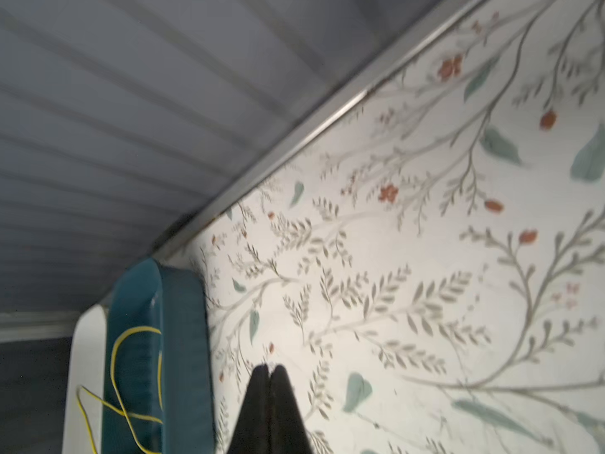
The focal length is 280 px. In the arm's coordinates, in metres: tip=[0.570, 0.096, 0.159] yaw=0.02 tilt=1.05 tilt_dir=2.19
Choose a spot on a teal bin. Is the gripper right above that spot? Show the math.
Teal bin: pixel (166, 292)
Where the gripper would land: (410, 352)
Offset right in the image ≈ -0.226 m
Offset up in the image ≈ 0.049 m
Image right, in the arm's axes = (cos(yaw), sin(yaw)) = (cos(0.02), sin(0.02)) = (1.000, 0.020)
Image up, in the arm's axes = (-sin(yaw), cos(yaw)) = (-0.020, 1.000)
Move = offset right · image right + offset up · image up = -0.226 · (1.000, 0.020) + 0.049 · (-0.020, 1.000) = (-0.227, 0.044) m
Goal = tip + move = (0.570, 0.096) + (-0.227, 0.044) = (0.343, 0.140) m
Length of the move = √((-0.227)² + 0.044²) = 0.231 m
Lined up (within 0.02 m)? 0.231 ≥ 0.02, so no
